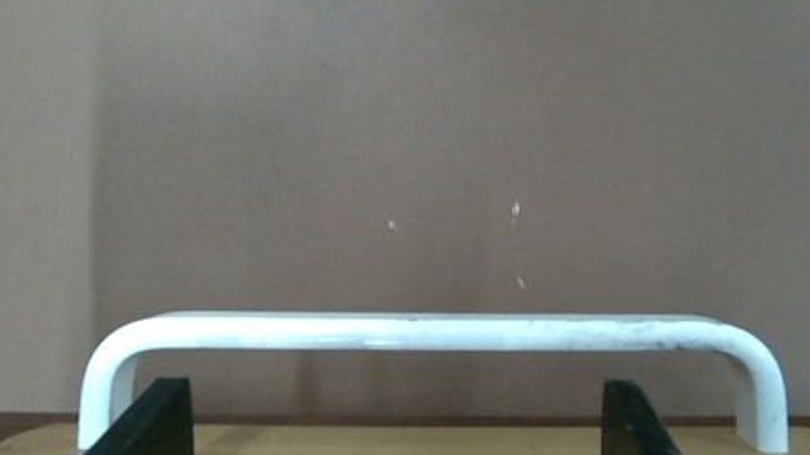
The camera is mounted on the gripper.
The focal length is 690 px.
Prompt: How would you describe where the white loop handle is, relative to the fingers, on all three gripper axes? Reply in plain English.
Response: 5 millimetres to the left, 14 millimetres up and 20 millimetres forward from the fingertips.

